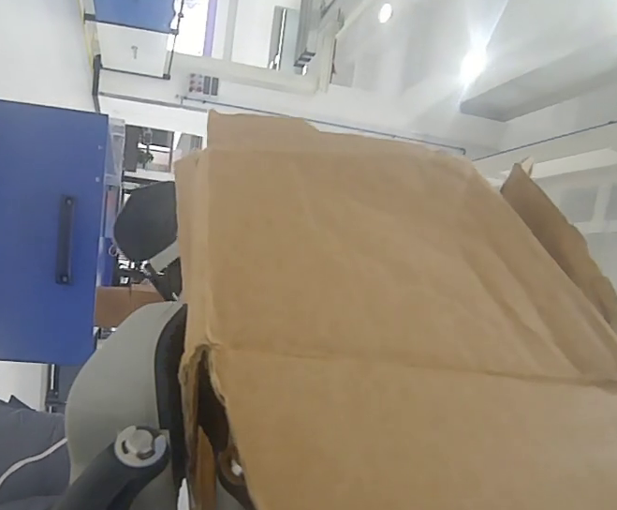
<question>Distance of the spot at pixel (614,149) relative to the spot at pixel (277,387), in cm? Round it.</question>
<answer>606cm.</answer>
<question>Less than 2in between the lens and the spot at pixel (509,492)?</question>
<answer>Nope.</answer>
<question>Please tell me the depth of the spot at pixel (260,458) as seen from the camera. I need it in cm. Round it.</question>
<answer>7cm.</answer>
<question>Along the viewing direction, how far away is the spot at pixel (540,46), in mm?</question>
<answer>5504mm.</answer>
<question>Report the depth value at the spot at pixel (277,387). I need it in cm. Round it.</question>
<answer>8cm.</answer>
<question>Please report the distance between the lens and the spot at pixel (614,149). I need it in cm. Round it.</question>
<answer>528cm.</answer>
